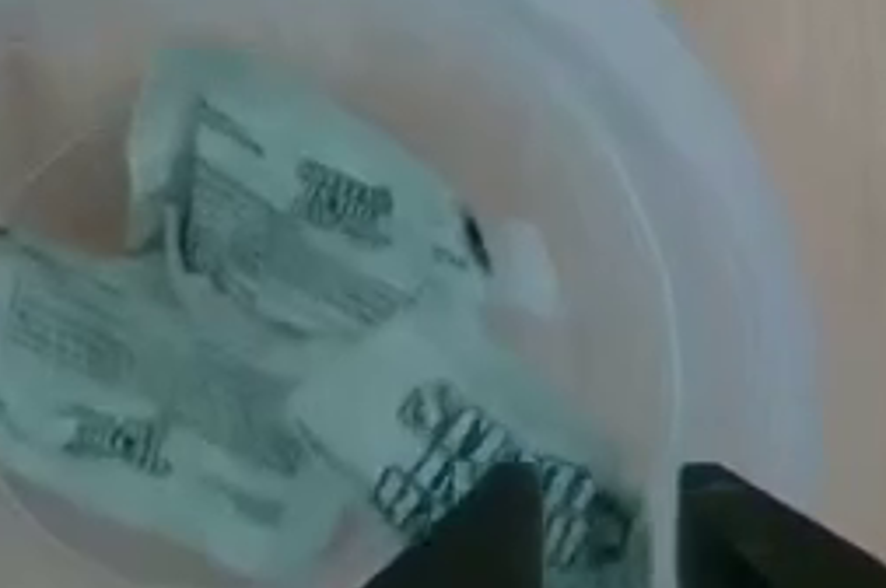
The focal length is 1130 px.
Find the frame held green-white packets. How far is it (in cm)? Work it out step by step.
Location: (190, 344)
Opposite edges: (84, 504), (181, 310)
Apparent span = √((181 - 84)² + (504 - 310)²) = 217 px
Actual span ≈ 2.3 cm
Depth = focal length · actual span / apparent span = 1130 · 2.3 / 217 = 12.0 cm
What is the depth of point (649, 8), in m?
0.151
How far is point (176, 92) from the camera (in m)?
0.122
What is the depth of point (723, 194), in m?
0.158
